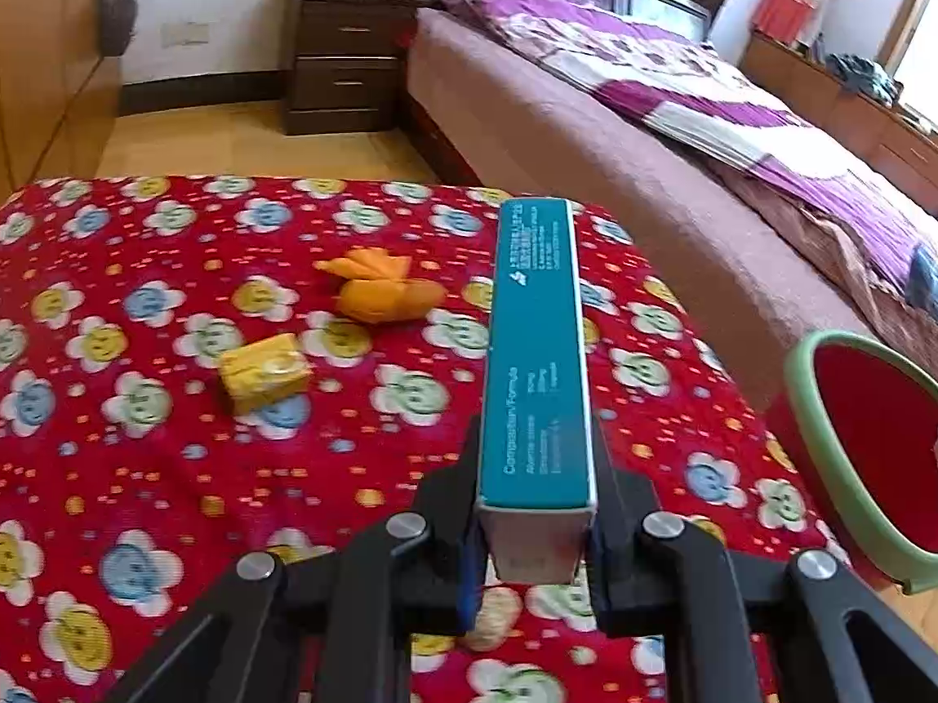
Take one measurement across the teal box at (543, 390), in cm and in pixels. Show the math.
Actual span ≈ 1.8 cm
Edges: (485, 390), (588, 390)
Span in the image = 588 − 485 = 103 px
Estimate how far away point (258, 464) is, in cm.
19.0
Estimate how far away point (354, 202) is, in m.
0.356
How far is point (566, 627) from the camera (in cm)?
17.8
